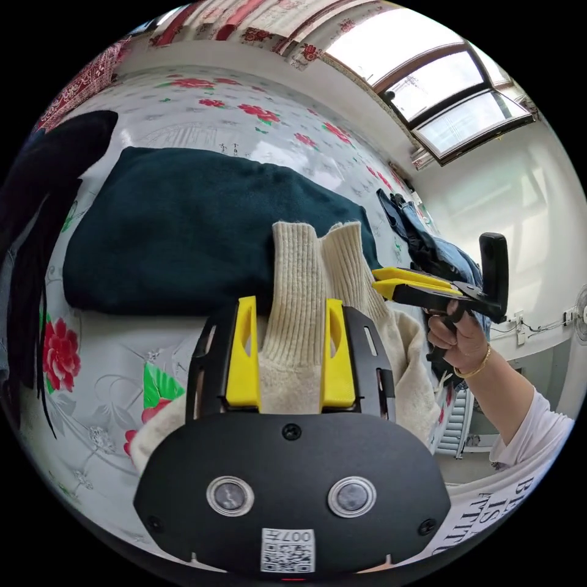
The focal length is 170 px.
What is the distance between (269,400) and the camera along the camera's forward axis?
0.132m

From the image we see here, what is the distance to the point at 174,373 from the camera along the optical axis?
0.121 meters

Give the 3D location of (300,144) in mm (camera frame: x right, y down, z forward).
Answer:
(10, -418, 360)

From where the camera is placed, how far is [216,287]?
0.467 feet

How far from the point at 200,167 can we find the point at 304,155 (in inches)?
11.96

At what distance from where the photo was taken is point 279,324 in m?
0.163

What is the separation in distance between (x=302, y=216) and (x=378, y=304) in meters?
0.169

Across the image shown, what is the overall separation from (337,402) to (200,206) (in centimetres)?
20.2

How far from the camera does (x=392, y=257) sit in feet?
1.354

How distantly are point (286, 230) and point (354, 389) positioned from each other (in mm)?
159

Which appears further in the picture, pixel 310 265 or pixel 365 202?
pixel 365 202

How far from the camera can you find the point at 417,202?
3.864ft

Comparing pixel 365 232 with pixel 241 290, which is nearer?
pixel 241 290

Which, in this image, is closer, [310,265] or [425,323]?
[310,265]

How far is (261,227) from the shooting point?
18.3cm

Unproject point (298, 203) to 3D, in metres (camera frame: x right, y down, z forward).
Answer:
(0.002, -0.134, 0.225)

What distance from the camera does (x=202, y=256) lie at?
0.461 feet

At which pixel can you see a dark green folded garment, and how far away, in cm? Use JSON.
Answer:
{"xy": [184, 232], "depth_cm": 13.5}
